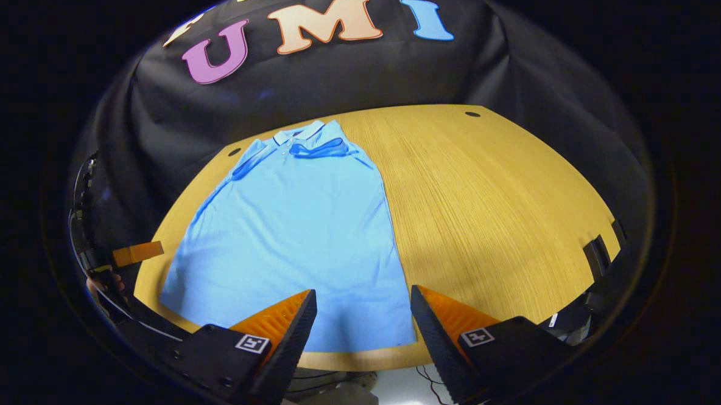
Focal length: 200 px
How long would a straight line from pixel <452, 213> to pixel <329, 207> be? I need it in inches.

6.6 inches.

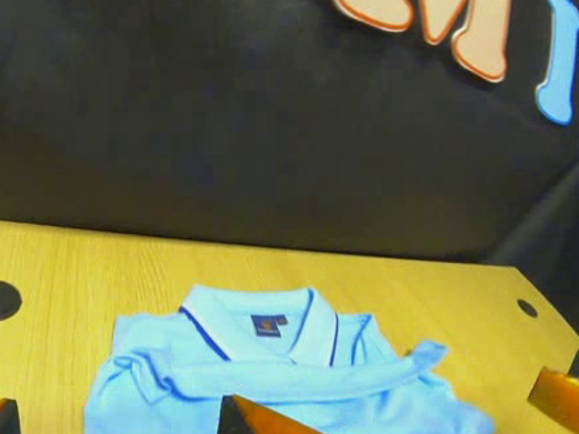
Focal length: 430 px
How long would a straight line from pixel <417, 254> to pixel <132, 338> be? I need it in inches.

18.2 inches.

